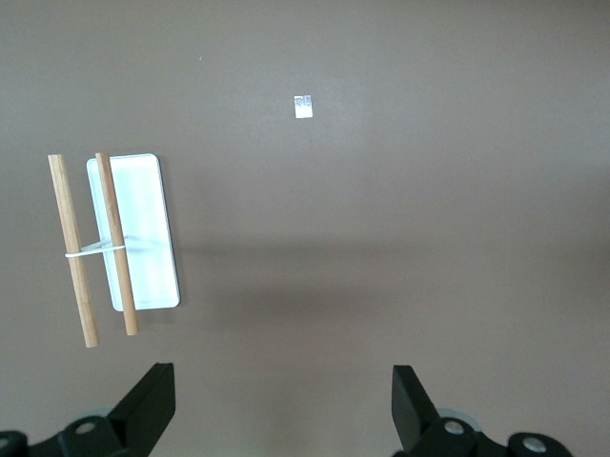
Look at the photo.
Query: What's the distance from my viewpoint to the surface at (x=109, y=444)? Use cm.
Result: The camera is 9.6 cm from the surface at (x=109, y=444).
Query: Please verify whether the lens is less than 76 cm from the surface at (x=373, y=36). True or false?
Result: true
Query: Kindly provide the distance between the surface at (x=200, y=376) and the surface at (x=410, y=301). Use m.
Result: Around 0.371 m.
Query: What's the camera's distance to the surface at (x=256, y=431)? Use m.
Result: 0.640 m, roughly.
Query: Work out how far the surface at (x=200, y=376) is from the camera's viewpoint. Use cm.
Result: Its depth is about 62.0 cm.
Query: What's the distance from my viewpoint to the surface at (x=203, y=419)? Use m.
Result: Roughly 0.635 m from the viewpoint.
